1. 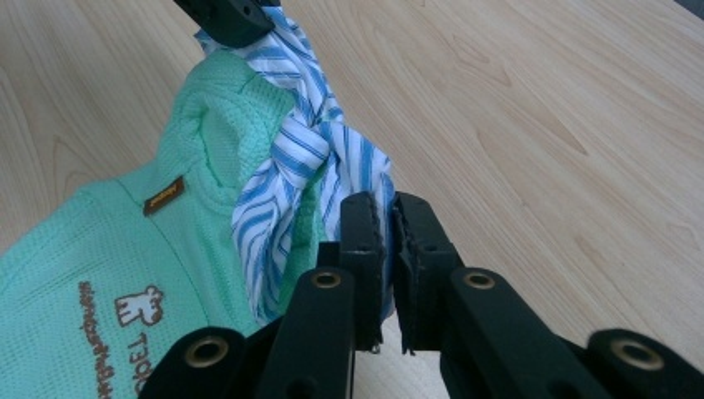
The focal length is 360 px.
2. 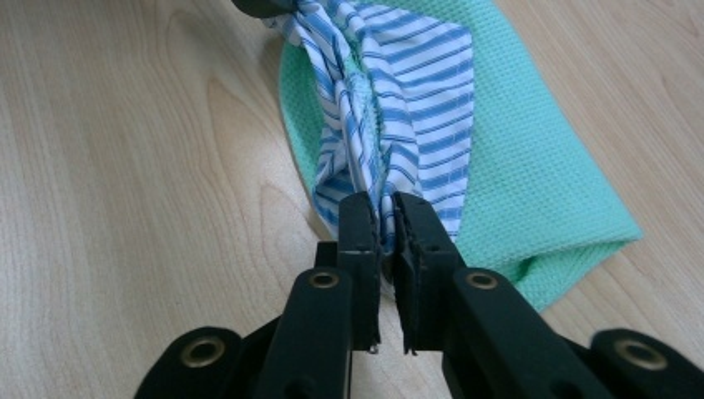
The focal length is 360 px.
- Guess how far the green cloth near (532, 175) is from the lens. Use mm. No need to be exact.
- 151 mm.
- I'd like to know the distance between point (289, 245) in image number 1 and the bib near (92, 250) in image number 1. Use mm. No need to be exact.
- 159 mm.
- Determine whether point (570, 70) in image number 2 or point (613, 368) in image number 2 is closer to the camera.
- Point (613, 368) in image number 2.
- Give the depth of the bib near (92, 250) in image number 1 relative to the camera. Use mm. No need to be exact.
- 204 mm.
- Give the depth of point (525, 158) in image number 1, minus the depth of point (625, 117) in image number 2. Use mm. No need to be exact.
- 49 mm.
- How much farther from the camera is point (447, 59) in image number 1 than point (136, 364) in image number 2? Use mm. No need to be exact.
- 153 mm.
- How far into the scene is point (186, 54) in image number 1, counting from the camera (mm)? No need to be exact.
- 265 mm.
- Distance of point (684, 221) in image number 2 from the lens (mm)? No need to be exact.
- 171 mm.
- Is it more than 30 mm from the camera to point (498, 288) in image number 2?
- Yes.
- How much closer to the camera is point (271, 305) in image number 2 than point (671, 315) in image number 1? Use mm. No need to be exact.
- 69 mm.
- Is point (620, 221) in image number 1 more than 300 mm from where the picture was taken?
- No.
